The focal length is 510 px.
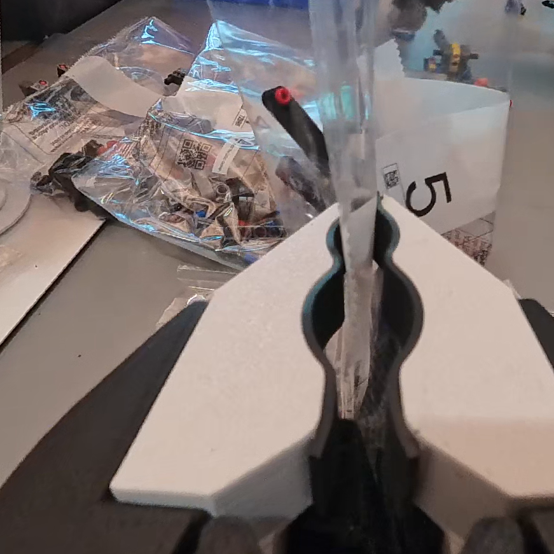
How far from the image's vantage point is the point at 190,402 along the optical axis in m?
0.079

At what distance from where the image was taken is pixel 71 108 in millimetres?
375

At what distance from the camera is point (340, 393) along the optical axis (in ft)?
0.526

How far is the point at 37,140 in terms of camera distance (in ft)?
1.128

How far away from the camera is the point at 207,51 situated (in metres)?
0.390

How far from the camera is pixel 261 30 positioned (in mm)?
291
